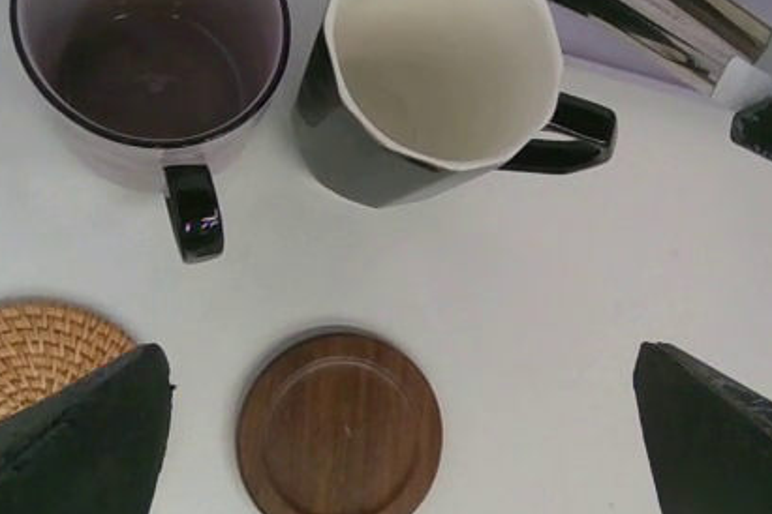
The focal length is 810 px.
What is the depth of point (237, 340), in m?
0.342
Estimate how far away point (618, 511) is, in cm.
38.6
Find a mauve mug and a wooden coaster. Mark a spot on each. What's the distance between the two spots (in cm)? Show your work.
Mauve mug: at (151, 19), depth: about 33.9 cm
Wooden coaster: at (339, 430), depth: about 34.5 cm
Offset across the image: about 19.1 cm
Depth offset = 34.5 - 33.9 = 0.6 cm
Distance = sqrt(offset across the image^2 + depth offset^2) = sqrt(19.1^2 + 0.6^2) = 19.1 cm
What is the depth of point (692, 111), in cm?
42.8
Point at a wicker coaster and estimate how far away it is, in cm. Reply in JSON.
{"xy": [23, 347], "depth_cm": 31.3}
